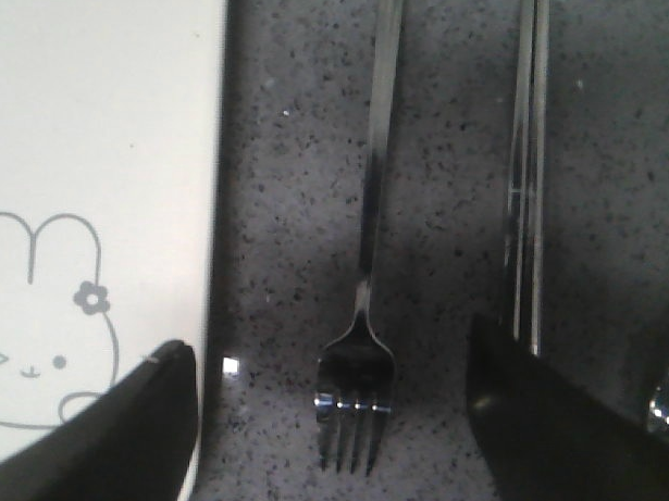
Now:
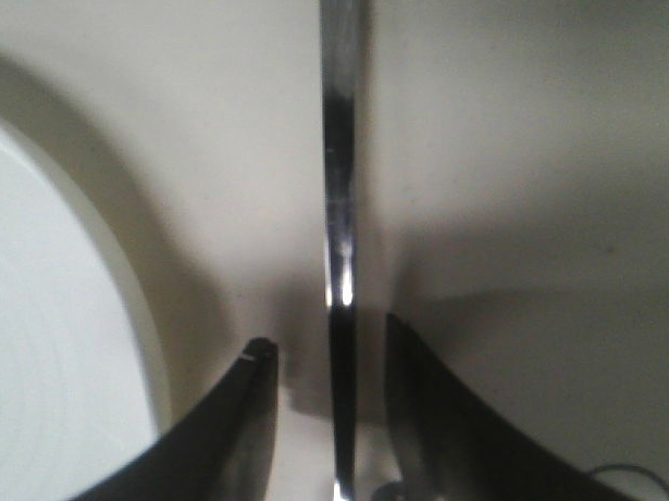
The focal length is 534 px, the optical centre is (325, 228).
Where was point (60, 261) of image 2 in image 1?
out of view
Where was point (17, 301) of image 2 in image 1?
out of view
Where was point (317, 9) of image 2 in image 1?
out of view
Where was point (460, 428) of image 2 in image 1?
on the gripper
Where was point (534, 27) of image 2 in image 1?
out of view
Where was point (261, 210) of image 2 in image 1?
out of view
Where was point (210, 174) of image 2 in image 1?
out of view
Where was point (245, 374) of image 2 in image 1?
on the gripper
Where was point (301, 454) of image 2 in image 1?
out of view
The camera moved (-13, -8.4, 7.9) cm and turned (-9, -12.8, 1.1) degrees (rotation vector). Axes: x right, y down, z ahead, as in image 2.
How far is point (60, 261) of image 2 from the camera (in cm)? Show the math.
Match in image 1: out of view, so can't triangulate
Depth by eye ≈ 13.8 cm
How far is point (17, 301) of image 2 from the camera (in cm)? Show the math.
Match in image 1: out of view, so can't triangulate
Depth by eye ≈ 14.5 cm
